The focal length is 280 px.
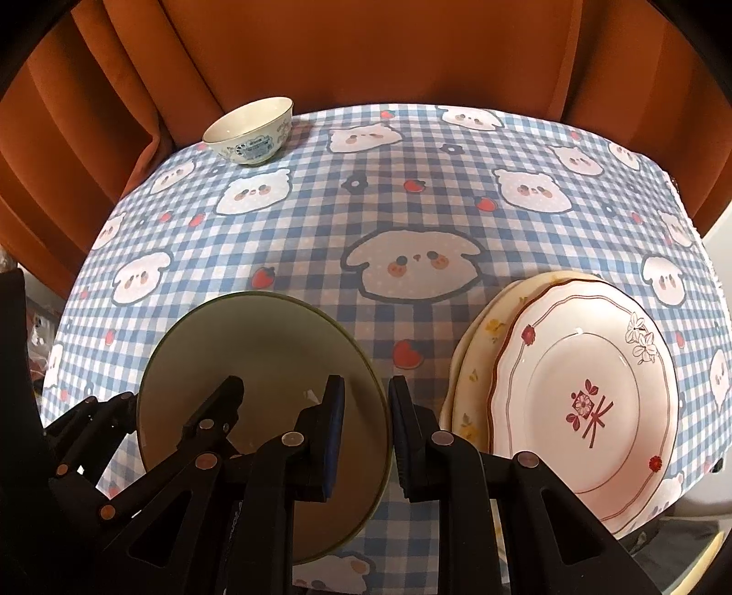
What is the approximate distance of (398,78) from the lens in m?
0.322

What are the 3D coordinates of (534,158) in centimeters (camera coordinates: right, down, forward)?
(23.5, -21.4, 29.0)

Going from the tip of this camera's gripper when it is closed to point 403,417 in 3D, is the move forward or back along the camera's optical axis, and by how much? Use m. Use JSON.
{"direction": "back", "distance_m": 0.041}

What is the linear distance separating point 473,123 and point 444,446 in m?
0.445

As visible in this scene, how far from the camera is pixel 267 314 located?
0.132m

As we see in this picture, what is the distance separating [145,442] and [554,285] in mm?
251

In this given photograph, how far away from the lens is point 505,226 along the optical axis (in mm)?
239

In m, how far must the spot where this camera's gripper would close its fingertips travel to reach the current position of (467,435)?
0.060

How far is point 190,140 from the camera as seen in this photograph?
0.394 m

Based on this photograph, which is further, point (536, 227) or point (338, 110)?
point (338, 110)

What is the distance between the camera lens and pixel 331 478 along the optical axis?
0.068 metres

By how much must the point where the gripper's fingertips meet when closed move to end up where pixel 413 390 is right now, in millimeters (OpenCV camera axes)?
(33, 15, 56)

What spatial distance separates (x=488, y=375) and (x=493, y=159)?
288mm

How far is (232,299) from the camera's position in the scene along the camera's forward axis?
0.417ft

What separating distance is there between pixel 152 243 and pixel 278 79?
31.5 cm

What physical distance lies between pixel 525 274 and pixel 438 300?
0.086 meters

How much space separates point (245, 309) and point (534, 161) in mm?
386

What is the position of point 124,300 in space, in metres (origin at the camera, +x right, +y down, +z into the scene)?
(-0.291, -0.016, 0.252)

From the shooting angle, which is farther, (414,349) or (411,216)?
(411,216)

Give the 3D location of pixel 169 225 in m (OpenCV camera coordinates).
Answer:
(-0.257, -0.118, 0.297)

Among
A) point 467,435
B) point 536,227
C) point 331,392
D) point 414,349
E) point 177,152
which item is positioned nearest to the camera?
point 331,392

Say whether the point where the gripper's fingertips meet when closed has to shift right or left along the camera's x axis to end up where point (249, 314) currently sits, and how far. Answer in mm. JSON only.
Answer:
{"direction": "left", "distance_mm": 58}

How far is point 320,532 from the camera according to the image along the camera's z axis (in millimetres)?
95

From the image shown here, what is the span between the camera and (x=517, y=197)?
25.6 cm

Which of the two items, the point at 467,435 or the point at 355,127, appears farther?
the point at 355,127

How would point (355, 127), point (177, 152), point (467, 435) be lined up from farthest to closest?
1. point (177, 152)
2. point (355, 127)
3. point (467, 435)

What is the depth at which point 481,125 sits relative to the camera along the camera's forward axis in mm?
331
